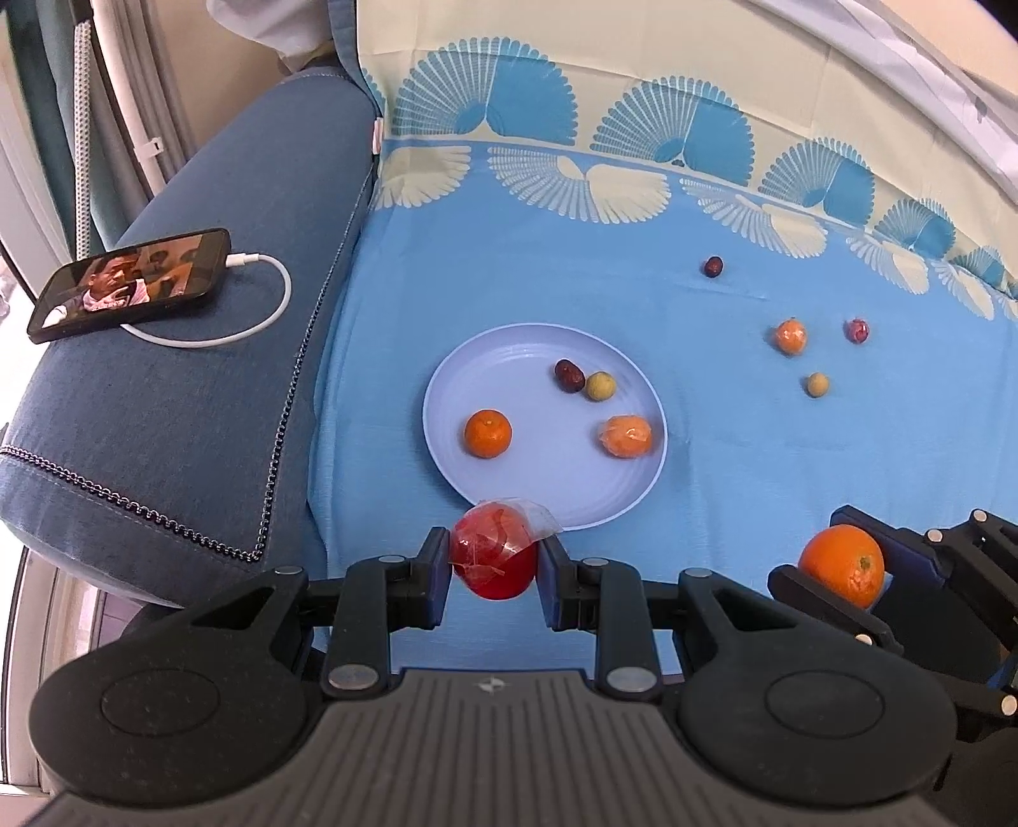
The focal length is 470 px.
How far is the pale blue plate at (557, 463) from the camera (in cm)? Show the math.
Real size: about 19.8 cm
Edge pixels: (427, 389), (665, 457)
Size in the image = sqrt((665 - 427)^2 + (457 - 389)^2) = 248 px
Distance = focal length * real size / size in the image = 470 * 19.8 / 248 = 37.5 cm
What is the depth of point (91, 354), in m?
0.21
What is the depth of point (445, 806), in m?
0.04
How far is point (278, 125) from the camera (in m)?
0.40
